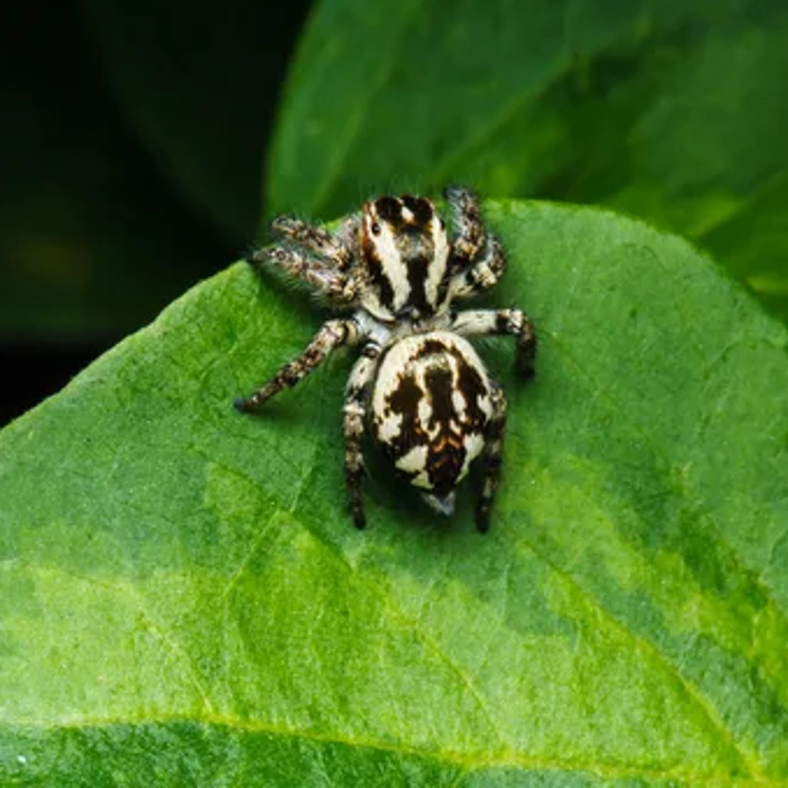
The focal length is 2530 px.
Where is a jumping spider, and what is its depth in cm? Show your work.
Pixel: (407, 340)
Edge pixels: (368, 203), (480, 531)
Size in the image = √((480 - 368)² + (531 - 203)²) = 347 px
Actual size ≈ 1.1 cm
Distance from the camera = focal length × actual size / size in the image = 2530 × 1.1 / 347 = 8.0 cm
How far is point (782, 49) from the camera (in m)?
0.079
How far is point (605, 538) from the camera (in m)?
0.069
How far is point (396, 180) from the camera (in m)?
0.083
